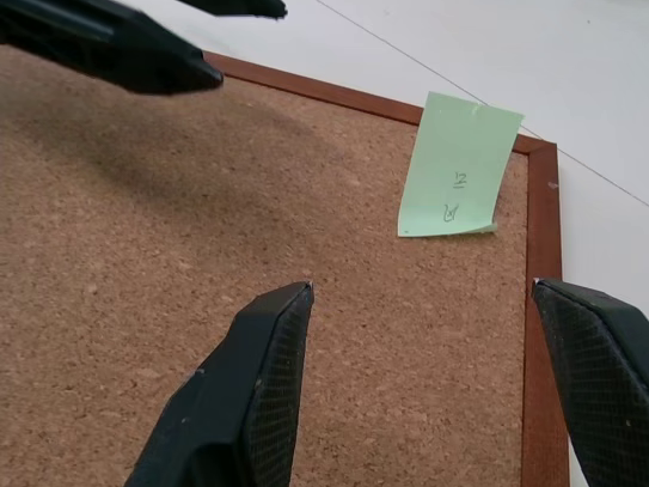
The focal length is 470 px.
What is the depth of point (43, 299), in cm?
17.8
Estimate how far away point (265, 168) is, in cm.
24.0
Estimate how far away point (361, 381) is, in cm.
17.9
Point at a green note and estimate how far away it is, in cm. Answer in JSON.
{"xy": [466, 139], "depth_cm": 22.6}
